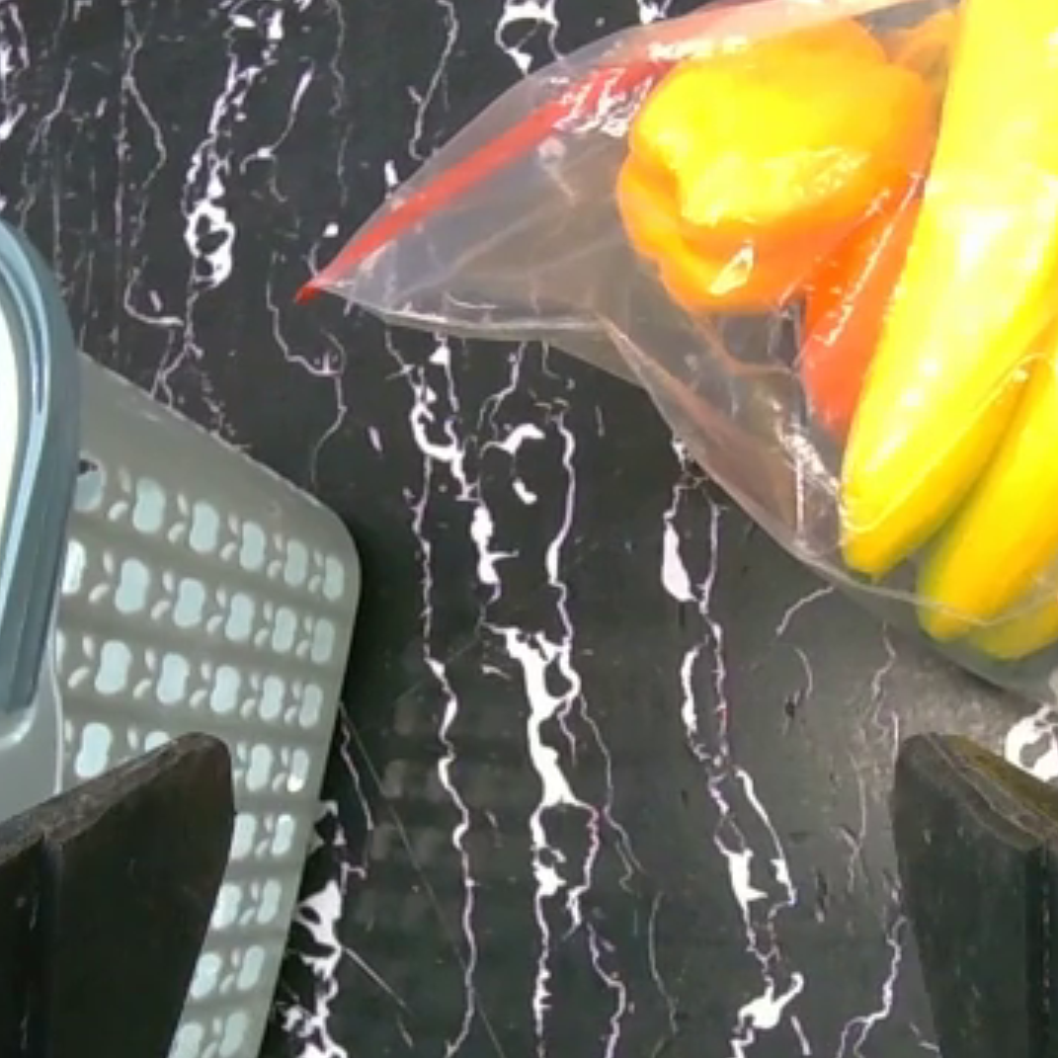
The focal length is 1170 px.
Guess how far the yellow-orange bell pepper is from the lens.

The yellow-orange bell pepper lies at roughly 0.284 metres from the camera.

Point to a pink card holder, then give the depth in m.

I don't see the pink card holder anywhere in the frame.

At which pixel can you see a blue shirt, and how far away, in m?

I'd need a view that shows the blue shirt, and this one doesn't.

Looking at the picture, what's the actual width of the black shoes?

No black shoes in view, so I can't say.

